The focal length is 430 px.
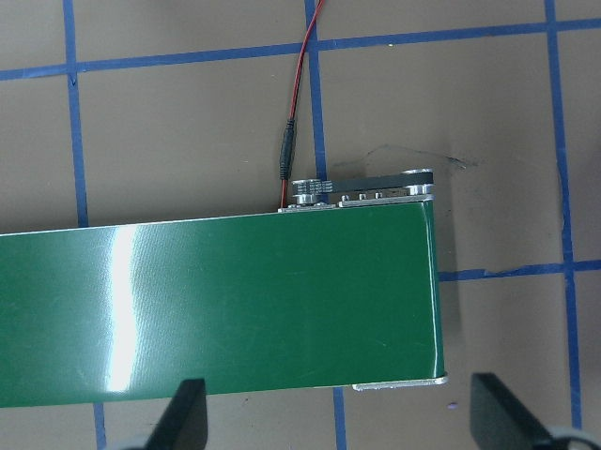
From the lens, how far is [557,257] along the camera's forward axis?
43.1cm

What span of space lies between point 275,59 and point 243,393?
0.337m

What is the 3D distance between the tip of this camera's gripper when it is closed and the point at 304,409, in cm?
30.7

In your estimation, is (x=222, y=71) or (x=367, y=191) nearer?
(x=367, y=191)

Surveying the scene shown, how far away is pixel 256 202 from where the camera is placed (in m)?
0.434

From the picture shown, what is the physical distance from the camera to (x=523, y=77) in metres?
0.427

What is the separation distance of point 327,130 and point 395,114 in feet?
0.228

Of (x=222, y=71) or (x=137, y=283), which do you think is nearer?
(x=137, y=283)

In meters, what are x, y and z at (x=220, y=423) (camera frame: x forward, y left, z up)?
(0.440, 0.087, -0.205)

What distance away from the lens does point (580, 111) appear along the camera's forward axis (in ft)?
1.399

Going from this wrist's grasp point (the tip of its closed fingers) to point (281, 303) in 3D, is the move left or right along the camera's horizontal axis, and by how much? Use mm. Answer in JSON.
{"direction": "left", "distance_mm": 32}

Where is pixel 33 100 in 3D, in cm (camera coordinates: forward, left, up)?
(43.4, 27.4, 12.3)

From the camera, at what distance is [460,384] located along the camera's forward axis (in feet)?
1.429

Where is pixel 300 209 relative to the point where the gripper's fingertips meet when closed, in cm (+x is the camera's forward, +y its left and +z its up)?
(21.1, 1.5, 7.1)

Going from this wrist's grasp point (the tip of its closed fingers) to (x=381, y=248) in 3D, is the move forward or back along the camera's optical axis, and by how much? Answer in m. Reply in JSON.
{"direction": "forward", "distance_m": 0.211}

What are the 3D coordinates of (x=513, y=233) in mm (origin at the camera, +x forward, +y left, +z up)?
(431, -206, -12)

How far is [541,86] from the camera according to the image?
16.79 inches

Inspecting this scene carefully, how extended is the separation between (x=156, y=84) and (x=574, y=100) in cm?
41.4

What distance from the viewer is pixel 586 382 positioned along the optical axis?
0.434m

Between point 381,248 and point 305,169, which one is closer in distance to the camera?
point 381,248

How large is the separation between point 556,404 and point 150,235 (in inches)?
16.83

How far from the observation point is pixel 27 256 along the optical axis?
374 mm

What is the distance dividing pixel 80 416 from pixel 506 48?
567 millimetres

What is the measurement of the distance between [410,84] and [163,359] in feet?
1.132

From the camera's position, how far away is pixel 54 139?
17.13 inches
